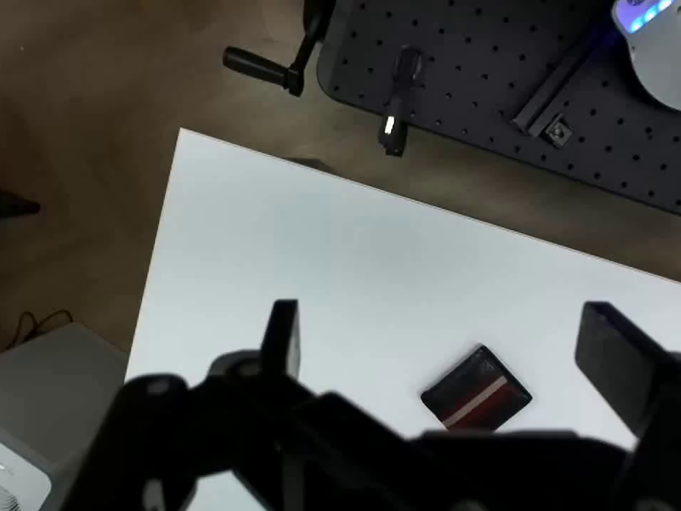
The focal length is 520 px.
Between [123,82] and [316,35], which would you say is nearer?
[316,35]

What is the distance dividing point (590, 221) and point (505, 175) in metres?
0.235

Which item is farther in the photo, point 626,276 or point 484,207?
point 484,207

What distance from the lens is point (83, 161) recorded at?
4.787 feet

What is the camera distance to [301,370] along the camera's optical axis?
689mm

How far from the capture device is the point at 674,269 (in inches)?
49.73

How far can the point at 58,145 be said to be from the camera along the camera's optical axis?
4.796ft

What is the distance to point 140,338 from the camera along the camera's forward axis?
28.23 inches

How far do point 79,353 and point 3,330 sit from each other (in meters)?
0.336

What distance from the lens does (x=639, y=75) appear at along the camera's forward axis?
20.07 inches

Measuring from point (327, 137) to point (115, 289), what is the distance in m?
0.759

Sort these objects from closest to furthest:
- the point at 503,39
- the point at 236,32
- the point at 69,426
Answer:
the point at 503,39
the point at 69,426
the point at 236,32

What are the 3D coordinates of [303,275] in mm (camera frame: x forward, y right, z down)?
(666, -47, 25)

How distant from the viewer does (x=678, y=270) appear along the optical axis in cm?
126.2

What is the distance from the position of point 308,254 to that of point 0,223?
130.2 centimetres

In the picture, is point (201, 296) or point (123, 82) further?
point (123, 82)

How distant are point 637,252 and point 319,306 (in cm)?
96.5

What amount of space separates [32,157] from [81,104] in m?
0.220

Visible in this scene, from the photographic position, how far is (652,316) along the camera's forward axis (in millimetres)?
610

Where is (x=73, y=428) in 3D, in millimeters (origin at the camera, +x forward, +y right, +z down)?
(1235, -631, 409)

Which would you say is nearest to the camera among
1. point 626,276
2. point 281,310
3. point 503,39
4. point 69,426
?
point 281,310

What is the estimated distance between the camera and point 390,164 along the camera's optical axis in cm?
132.2

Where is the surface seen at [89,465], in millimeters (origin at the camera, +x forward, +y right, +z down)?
(87, -42, 35)
